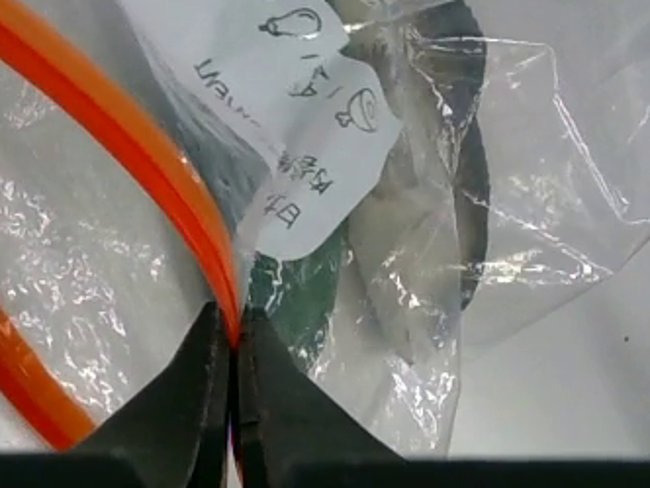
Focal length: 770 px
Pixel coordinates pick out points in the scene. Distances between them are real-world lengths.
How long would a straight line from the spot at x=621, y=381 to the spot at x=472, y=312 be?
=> About 5.3 in
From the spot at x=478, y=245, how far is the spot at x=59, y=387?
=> About 7.6 in
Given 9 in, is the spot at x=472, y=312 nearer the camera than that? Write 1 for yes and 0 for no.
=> 0
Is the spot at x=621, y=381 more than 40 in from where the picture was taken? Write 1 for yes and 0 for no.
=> 0
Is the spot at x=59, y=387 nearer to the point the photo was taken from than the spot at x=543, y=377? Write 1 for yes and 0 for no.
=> 1
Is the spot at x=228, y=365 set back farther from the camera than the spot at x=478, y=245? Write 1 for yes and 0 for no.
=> 0
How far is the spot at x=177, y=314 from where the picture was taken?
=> About 8.8 in
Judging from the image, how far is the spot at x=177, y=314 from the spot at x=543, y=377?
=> About 8.0 in
